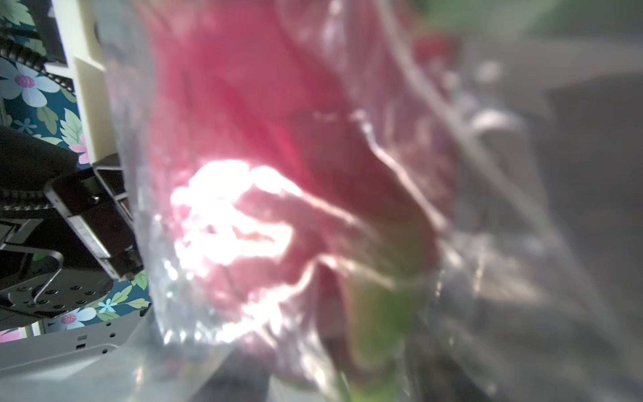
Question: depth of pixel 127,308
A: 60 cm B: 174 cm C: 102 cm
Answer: A

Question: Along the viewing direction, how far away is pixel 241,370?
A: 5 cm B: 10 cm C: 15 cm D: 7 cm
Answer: D

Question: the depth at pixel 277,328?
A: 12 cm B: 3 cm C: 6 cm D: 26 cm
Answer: C

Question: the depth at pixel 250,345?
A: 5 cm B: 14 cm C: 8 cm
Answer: C

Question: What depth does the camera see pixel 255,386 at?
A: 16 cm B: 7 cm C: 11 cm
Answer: B

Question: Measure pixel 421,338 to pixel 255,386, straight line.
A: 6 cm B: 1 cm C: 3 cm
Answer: A

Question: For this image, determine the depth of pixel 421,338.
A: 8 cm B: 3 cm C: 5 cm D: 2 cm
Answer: A

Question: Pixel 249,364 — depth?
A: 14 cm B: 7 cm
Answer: B

